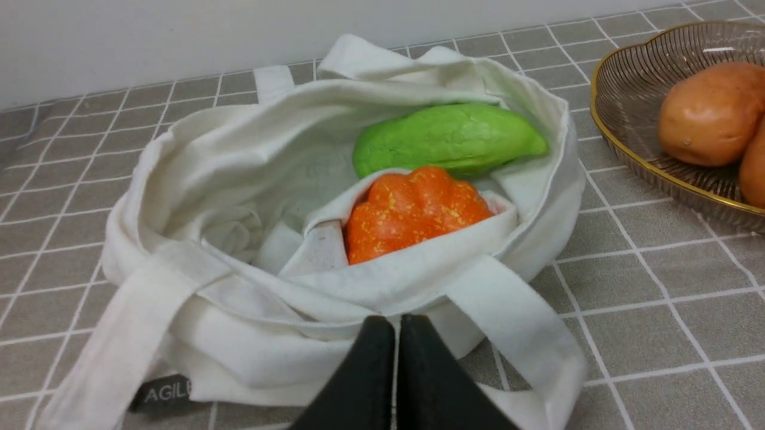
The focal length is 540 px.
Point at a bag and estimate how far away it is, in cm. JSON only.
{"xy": [242, 302], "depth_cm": 21.5}
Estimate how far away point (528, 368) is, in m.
0.221
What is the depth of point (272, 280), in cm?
22.8
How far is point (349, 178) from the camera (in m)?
0.331
